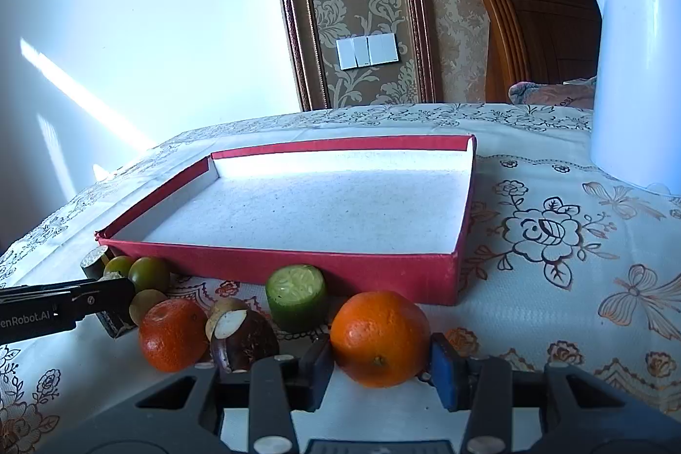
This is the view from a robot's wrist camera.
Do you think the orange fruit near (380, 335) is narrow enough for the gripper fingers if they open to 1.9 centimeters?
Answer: no
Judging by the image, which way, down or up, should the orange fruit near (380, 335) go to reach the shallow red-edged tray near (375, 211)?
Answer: up
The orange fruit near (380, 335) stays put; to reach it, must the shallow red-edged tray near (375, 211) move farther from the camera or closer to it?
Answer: closer
